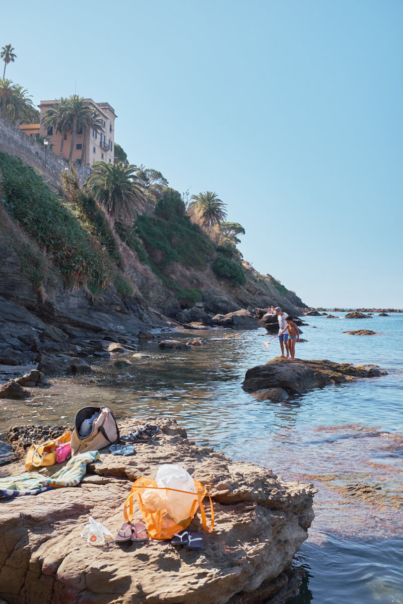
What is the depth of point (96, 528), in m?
3.047
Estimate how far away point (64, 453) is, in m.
4.984
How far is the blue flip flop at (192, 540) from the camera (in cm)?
292.6
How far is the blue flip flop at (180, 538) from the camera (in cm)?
295.1
